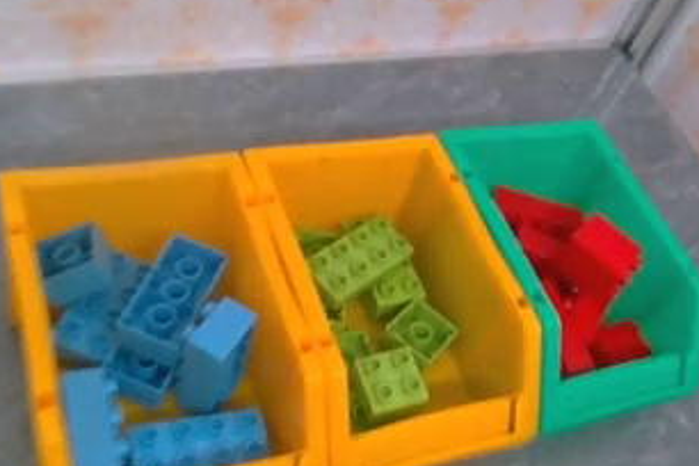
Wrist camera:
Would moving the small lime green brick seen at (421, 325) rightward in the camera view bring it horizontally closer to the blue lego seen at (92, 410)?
No
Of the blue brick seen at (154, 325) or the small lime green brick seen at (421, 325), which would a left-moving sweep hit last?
The blue brick
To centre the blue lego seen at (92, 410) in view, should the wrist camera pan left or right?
Left
